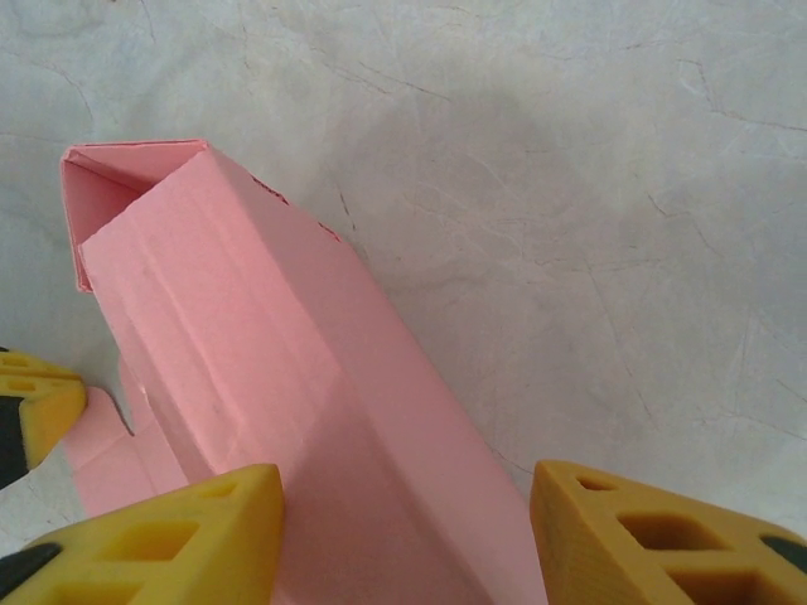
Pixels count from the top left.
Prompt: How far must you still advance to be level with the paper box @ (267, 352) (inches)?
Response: 0.6 inches.

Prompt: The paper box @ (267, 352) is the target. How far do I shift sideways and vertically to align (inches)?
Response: 1.1 inches left, 0.8 inches up.

